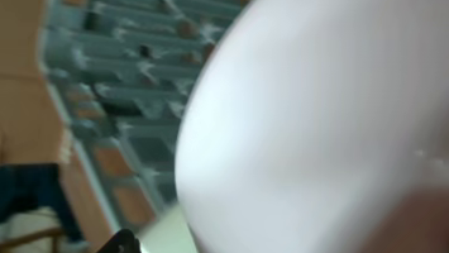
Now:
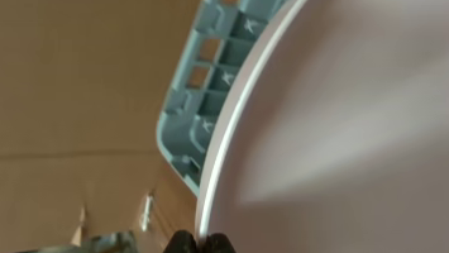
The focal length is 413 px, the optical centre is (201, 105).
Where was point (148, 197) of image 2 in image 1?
[67, 131]
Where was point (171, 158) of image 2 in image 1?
[47, 71]
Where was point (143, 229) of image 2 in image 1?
[66, 164]
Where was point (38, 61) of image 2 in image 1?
out of view
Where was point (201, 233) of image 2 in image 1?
on the gripper
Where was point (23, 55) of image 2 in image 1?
out of view
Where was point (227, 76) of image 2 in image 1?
out of view
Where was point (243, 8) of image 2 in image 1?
out of view
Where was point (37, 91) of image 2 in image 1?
out of view
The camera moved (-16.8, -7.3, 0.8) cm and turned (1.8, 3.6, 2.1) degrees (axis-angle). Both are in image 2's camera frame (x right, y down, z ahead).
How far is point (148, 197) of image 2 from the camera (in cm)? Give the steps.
Same point in image 1: (67, 131)
Lens distortion: small
With the camera's turn undone = (67, 131) rotated by (-1.8, -3.6, -2.1) degrees = (39, 150)
Shift in x = 39 - 148 = -109 px
Pixels from centre = 39 - 201 = -162 px
Depth = (focal length · move right - pixels from centre · move ahead) / shift = (413 · (-16.8) - (-162) · 0.8) / (-109) = (-6938.4 - (-129.6)) / (-109) = -6808.8 / (-109) = 62.5 cm
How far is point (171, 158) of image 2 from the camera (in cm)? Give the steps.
Same point in image 1: (47, 71)
Lens distortion: small
With the camera's turn undone = (47, 71) rotated by (-1.8, -3.6, -2.1) degrees = (16, 90)
Shift in x = 16 - 171 = -155 px
Pixels from centre = 16 - 201 = -185 px
Depth = (focal length · move right - pixels from centre · move ahead) / shift = (413 · (-16.8) - (-185) · 0.8) / (-155) = (-6938.4 - (-148)) / (-155) = -6790.4 / (-155) = 43.8 cm
